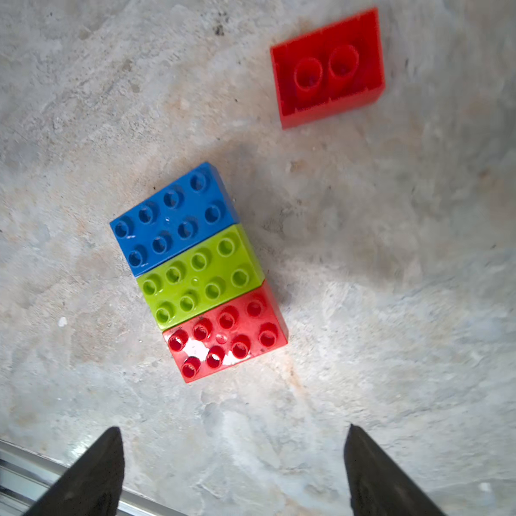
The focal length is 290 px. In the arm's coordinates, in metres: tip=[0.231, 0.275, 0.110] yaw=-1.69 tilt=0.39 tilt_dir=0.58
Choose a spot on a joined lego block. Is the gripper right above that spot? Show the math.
Joined lego block: pixel (198, 271)
Where the gripper would land: (262, 353)
Gap right in the image ≈ -0.035 m
Gap up in the image ≈ 0.040 m
Image right, in the arm's axes = (cos(yaw), sin(yaw)) = (cos(-1.69), sin(-1.69)) = (-0.119, -0.993)
Image up, in the arm's axes = (-sin(yaw), cos(yaw)) = (0.993, -0.119)
Move = gap right × image right + gap up × image up = -0.035 × (-0.119, -0.993) + 0.040 × (0.993, -0.119) = (0.044, 0.030) m
Goal = tip + move = (0.231, 0.275) + (0.044, 0.030) = (0.275, 0.305) m
Length of the move = √(0.044² + 0.030²) = 0.053 m
Lined up (within 0.02 m)? 0.053 ≥ 0.02, so no
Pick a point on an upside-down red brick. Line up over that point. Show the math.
Upside-down red brick: pixel (327, 67)
Where the gripper would land: (262, 353)
Gap right in the image ≈ 0.026 m
Gap up in the image ≈ 0.135 m
Image right, in the arm's axes = (cos(yaw), sin(yaw)) = (cos(-1.69), sin(-1.69)) = (-0.119, -0.993)
Image up, in the arm's axes = (-sin(yaw), cos(yaw)) = (0.993, -0.119)
Move = gap right × image right + gap up × image up = 0.026 × (-0.119, -0.993) + 0.135 × (0.993, -0.119) = (0.131, -0.042) m
Goal = tip + move = (0.231, 0.275) + (0.131, -0.042) = (0.362, 0.233) m
Length of the move = √(0.131² + (-0.042)²) = 0.138 m
Lined up before the move (within 0.02 m)? 0.138 ≥ 0.02, so no
